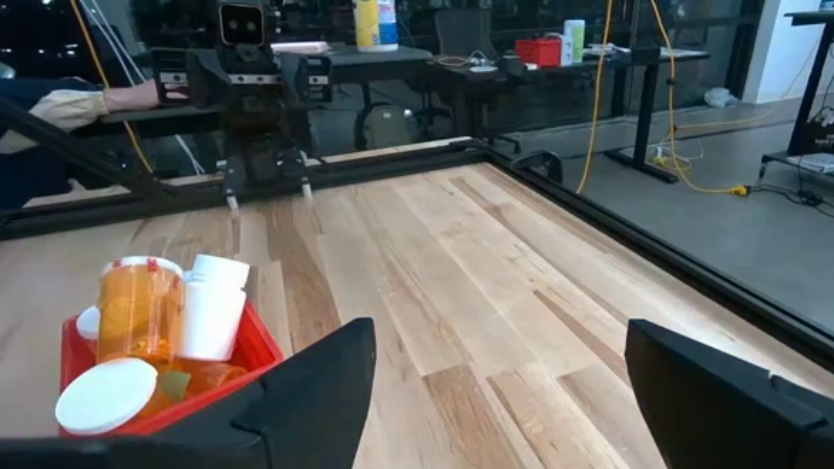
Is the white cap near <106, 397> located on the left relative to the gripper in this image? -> Yes
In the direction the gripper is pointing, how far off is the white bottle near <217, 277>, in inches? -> 7.5in
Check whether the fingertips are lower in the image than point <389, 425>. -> No
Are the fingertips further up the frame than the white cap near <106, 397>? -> Yes
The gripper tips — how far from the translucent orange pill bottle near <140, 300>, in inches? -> 10.6in
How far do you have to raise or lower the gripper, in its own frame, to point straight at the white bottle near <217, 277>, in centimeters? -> Down 6.7cm
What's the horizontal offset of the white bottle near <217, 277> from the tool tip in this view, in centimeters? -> Left 17.7cm
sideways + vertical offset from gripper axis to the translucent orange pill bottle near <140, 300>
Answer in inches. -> Left 8.2in, down 2.7in
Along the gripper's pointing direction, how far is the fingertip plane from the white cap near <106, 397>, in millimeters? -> 106mm
